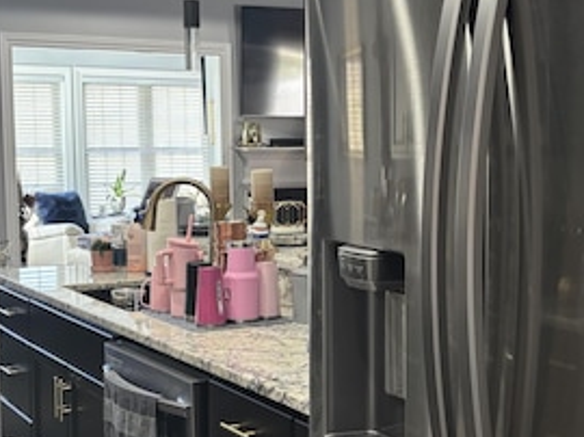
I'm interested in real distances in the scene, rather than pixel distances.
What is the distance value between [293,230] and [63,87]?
6822mm

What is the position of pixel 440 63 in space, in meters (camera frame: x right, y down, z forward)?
(0.20, -0.21, 1.41)

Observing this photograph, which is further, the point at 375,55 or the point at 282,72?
the point at 282,72

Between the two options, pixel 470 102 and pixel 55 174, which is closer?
pixel 470 102

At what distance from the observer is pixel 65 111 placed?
11125 millimetres

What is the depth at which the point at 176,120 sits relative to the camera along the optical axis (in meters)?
11.5

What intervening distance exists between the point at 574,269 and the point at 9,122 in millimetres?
6265

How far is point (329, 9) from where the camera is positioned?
1752 millimetres

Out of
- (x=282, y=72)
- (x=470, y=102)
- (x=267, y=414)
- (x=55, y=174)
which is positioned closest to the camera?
(x=470, y=102)

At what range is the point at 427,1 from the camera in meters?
1.52

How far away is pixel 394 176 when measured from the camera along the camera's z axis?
63.1 inches

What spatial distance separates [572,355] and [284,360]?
3.96 feet

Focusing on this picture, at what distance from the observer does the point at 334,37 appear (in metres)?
1.74

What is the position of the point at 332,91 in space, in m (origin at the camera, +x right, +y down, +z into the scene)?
(0.07, -0.21, 1.76)

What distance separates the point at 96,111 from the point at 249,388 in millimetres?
9273

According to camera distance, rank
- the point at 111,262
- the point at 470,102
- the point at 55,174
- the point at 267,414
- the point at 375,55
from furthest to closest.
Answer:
the point at 55,174 → the point at 111,262 → the point at 267,414 → the point at 375,55 → the point at 470,102

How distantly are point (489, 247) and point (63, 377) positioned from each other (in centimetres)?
221

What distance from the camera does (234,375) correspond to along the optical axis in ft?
7.51

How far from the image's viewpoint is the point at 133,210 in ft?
35.5

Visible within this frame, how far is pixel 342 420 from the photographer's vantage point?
1864 millimetres

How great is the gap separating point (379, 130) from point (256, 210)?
2.11 meters

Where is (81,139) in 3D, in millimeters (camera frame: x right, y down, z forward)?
(-2212, -826, 11103)

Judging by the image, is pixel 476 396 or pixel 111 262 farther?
pixel 111 262
